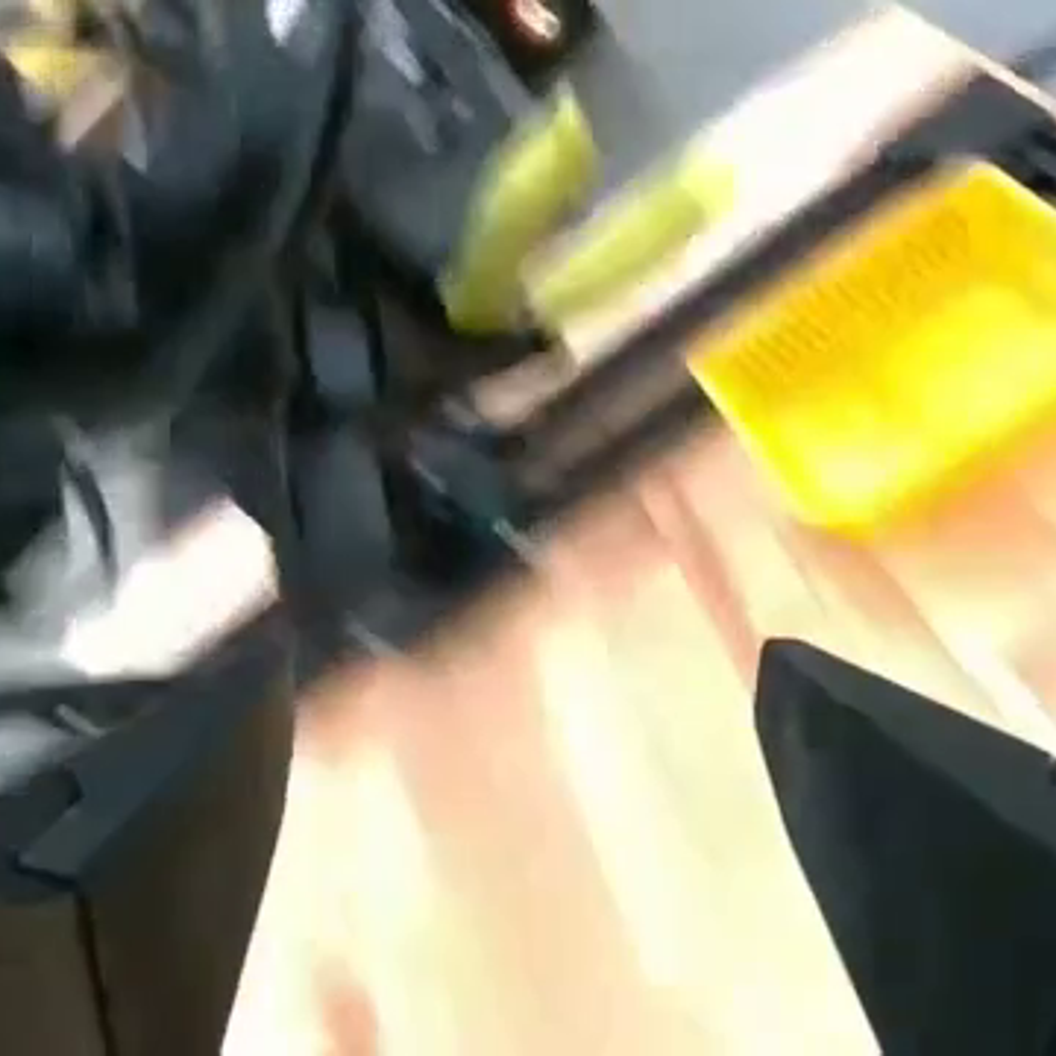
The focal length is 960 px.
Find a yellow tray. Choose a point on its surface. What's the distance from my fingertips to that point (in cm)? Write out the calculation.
Where the fingertips would meet: at (540, 684), depth ≈ 10.9 cm
Yellow tray: at (957, 324), depth ≈ 45.0 cm
Forward = object depth - fingertip depth = 45.0 - 10.9 = 34.1 cm
Right of the fingertips ≈ 23.2 cm
Down from the fingertips ≈ -11.3 cm
Total distance = sqrt(forward^2 + right^2 + down^2) = sqrt(34.1^2 + 23.2^2 + (-11.3)^2) = 42.8 cm
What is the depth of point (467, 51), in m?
1.903
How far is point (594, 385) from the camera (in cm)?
55.9
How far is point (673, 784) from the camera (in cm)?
43.5
